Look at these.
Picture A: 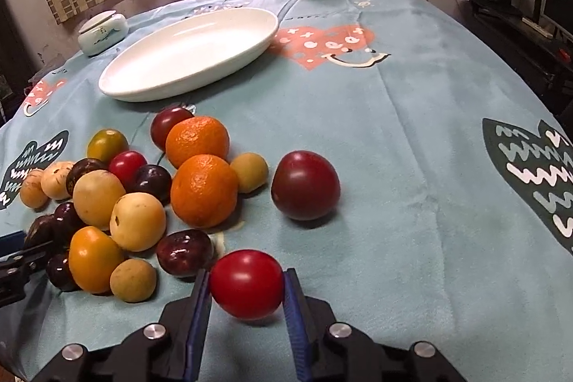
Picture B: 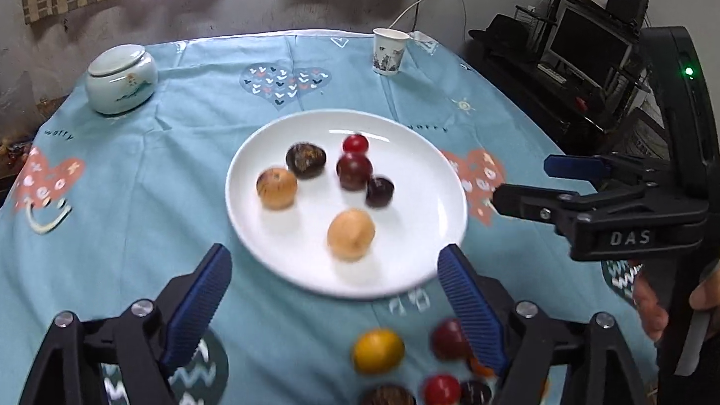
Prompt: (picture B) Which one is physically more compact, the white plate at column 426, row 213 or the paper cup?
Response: paper cup

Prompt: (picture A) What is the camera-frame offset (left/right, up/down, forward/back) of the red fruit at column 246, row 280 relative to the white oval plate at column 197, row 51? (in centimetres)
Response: right by 7.3, down by 25.1 and back by 25.1

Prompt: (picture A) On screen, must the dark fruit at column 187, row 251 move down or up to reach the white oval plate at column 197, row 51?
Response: up

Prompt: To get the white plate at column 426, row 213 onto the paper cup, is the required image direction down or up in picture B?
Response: up

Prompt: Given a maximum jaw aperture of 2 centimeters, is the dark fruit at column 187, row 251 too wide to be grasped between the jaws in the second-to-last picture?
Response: Yep

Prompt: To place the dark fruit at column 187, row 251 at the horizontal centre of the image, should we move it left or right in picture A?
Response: right

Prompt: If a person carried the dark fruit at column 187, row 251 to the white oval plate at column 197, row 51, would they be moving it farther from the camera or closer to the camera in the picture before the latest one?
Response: farther

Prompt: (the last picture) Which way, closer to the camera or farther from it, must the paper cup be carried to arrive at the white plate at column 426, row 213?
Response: closer

